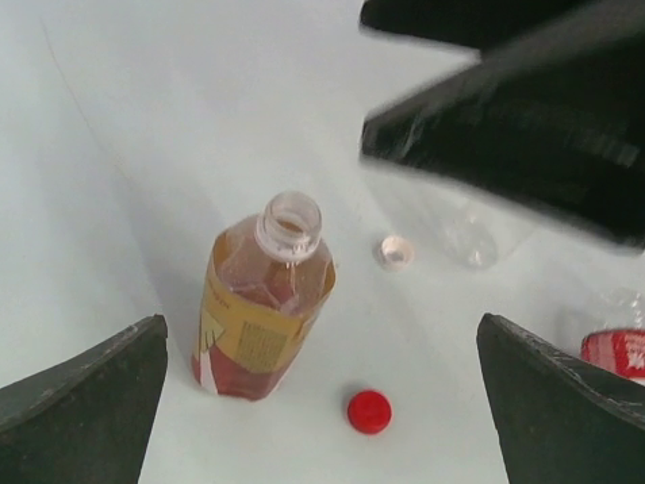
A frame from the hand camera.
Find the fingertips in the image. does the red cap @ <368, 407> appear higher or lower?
lower
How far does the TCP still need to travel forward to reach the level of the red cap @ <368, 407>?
3.3 inches
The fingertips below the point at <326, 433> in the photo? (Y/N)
N
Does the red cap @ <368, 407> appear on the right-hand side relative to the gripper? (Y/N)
Y
